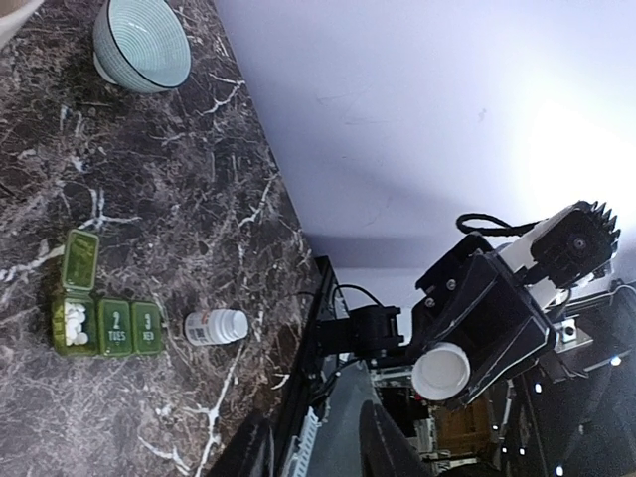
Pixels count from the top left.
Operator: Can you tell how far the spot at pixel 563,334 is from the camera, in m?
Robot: Approximately 0.70 metres
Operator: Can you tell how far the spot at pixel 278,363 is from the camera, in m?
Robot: Approximately 0.46 metres
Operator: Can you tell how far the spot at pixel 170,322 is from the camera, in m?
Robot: Approximately 0.29 metres
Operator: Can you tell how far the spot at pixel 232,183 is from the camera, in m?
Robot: Approximately 0.45 metres
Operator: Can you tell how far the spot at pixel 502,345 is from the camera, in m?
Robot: Approximately 0.17 metres
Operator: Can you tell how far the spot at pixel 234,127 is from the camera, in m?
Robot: Approximately 0.48 metres
